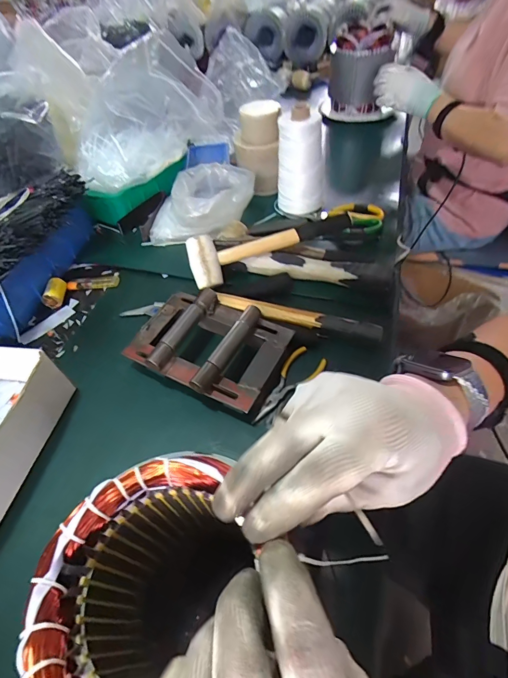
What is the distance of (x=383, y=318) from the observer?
52.5 centimetres

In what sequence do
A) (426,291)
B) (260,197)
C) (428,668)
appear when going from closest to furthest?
(428,668)
(260,197)
(426,291)

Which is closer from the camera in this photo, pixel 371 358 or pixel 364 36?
pixel 371 358

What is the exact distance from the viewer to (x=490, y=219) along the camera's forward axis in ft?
3.210

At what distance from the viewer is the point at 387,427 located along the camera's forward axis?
0.182 m

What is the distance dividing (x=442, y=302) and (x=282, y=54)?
125.0 centimetres

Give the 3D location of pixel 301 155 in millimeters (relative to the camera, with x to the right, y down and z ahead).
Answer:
(82, -317, 620)

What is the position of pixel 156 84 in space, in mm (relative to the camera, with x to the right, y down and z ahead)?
(-156, -407, 573)

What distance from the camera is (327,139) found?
99.4cm

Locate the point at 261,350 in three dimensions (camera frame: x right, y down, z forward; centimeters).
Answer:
(0.9, 1.5, 45.7)

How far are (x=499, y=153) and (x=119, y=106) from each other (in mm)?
745

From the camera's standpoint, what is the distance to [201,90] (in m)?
0.742

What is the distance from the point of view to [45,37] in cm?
79.5

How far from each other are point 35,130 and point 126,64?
199mm

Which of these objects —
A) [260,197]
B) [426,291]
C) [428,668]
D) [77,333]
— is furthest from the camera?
[426,291]

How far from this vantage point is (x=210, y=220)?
617 millimetres

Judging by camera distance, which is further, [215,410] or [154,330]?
[154,330]

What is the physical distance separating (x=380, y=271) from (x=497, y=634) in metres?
0.429

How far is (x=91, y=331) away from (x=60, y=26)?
1289 mm

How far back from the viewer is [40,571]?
19.4 cm

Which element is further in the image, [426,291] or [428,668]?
[426,291]

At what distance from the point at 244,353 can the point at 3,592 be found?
13.87 inches

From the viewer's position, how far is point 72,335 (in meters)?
0.550
